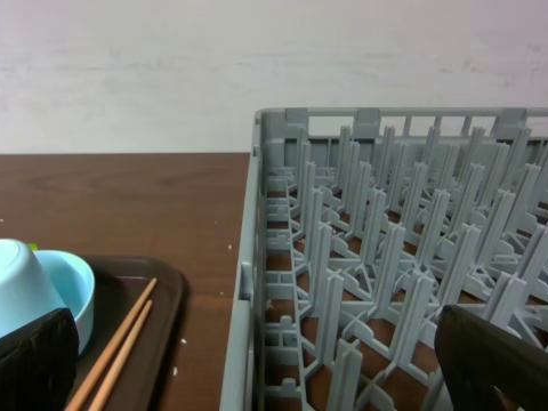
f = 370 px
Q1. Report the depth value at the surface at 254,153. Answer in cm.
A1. about 35.8 cm

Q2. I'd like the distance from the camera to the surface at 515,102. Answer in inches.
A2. about 22.9 in

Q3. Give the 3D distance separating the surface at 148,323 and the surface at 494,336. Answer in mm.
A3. about 277 mm

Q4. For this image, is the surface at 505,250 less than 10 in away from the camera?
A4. no

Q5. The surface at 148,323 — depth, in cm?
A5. about 30.1 cm

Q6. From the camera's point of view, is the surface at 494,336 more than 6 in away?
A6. no

